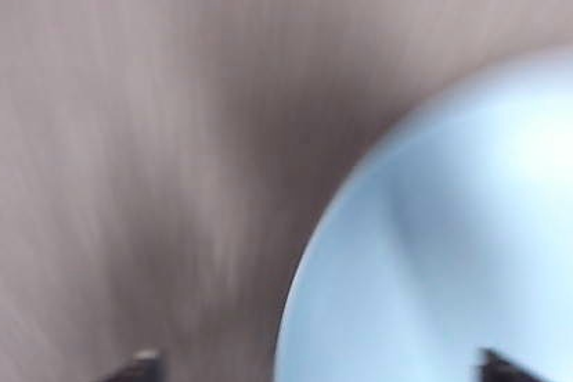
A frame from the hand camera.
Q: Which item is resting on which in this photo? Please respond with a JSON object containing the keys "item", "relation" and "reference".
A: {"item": "pale blue rounded object", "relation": "on", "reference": "brownish-grey surface"}
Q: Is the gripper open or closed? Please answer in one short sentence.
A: The gripper is open.
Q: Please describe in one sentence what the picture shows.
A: The picture is a blurred close-up of a pale blue, rounded, plate-like object partly in view on a brownish-grey surface, with two dark gripper tips at the bottom edge.
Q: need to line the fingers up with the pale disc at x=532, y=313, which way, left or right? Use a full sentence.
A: To line up with the pale disc at x=532, y=313, the gripper must shift right.
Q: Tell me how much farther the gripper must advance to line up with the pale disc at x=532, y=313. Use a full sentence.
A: In the gripper's forward direction, the gap from the tips to the pale disc at x=532, y=313 measures 10.1cm.
